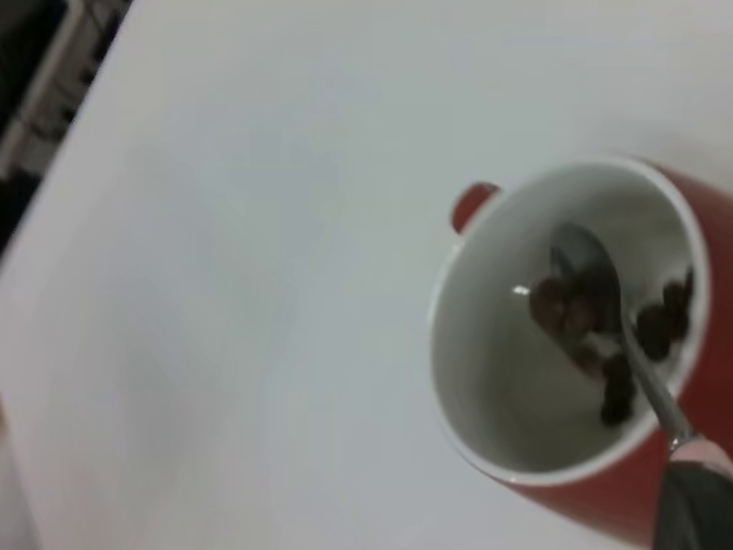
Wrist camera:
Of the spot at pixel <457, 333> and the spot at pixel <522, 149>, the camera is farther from the spot at pixel <522, 149>.
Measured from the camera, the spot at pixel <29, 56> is 1315 millimetres away.
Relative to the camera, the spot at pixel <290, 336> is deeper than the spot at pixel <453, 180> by 60 millimetres.
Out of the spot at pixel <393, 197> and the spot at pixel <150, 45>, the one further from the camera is the spot at pixel <150, 45>.
